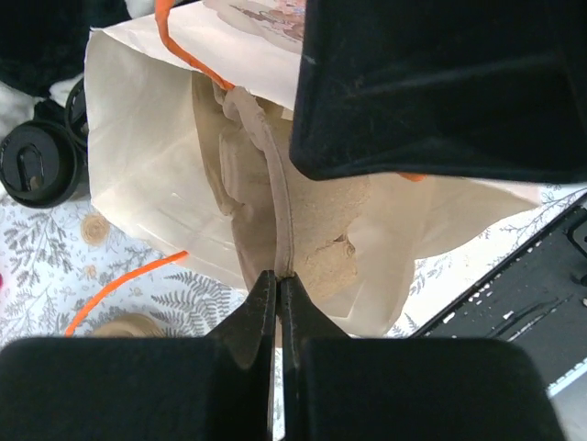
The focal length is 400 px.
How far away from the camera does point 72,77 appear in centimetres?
44.0

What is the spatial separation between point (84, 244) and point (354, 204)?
43.1 cm

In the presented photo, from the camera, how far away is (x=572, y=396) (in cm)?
40.4

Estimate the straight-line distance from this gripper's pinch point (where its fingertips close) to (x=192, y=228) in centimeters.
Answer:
12.8

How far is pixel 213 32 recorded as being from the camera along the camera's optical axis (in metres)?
0.206

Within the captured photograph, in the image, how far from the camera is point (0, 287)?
1.640 ft

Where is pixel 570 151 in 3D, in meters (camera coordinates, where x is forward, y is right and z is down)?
(0.068, 0.047, -0.012)

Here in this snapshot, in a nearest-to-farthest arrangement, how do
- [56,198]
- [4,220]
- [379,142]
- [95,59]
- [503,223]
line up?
[379,142] < [95,59] < [56,198] < [503,223] < [4,220]

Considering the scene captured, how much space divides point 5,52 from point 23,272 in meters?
0.271

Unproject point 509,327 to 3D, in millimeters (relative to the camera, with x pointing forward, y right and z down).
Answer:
(414, 228, 113)

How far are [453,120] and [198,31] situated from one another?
166 mm

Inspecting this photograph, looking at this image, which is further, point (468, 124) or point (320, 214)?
point (320, 214)

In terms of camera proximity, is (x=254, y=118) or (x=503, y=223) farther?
(x=503, y=223)

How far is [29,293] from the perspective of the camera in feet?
1.625

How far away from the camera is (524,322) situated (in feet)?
1.351

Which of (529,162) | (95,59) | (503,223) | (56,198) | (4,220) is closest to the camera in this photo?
(529,162)

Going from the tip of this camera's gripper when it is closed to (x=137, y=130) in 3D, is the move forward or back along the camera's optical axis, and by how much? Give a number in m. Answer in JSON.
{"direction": "forward", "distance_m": 0.090}

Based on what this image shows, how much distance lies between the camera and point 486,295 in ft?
1.371

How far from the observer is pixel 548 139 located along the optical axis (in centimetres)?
7.0

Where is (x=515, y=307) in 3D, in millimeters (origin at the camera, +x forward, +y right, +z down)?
(413, 234, 91)

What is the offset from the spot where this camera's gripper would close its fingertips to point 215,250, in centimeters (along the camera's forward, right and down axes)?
(10.6, -4.6, -0.1)

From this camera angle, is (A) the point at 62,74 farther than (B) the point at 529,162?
Yes

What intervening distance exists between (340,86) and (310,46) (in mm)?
11

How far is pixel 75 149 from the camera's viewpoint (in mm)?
383

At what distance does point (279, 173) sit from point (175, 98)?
0.124 meters

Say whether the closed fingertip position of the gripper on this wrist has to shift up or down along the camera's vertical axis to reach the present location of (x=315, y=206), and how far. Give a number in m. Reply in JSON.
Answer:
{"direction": "up", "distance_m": 0.026}

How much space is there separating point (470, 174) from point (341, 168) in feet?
0.121
